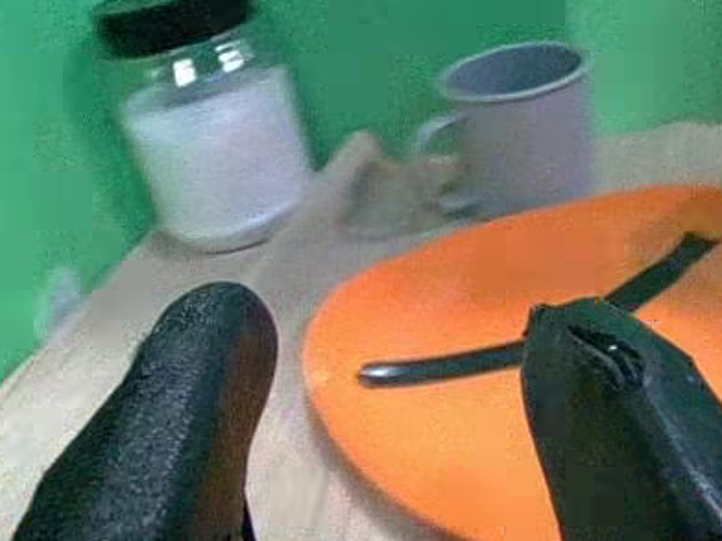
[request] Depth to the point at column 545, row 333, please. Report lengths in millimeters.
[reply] approximately 92 millimeters
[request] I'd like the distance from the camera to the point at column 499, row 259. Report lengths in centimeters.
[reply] approximately 38.8 centimeters
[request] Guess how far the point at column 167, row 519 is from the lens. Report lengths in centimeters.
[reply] approximately 5.8 centimeters
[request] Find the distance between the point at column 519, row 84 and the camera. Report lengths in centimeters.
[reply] approximately 45.7 centimeters
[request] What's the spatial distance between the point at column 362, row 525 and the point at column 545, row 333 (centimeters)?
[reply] approximately 20.3 centimeters
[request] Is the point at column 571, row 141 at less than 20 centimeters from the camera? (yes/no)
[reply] no
